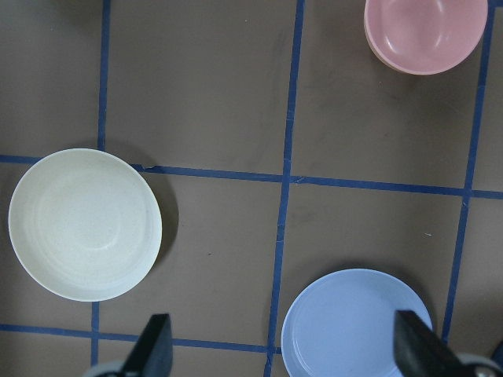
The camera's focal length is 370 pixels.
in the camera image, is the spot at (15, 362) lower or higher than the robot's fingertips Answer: Lower.
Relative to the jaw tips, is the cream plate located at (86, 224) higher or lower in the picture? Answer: Higher.
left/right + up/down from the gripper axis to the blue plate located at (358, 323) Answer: Right by 13.1 cm; down by 16.4 cm.
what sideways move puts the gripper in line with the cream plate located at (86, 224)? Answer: Left by 23.7 cm.
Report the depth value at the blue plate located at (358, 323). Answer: 49.9 cm.
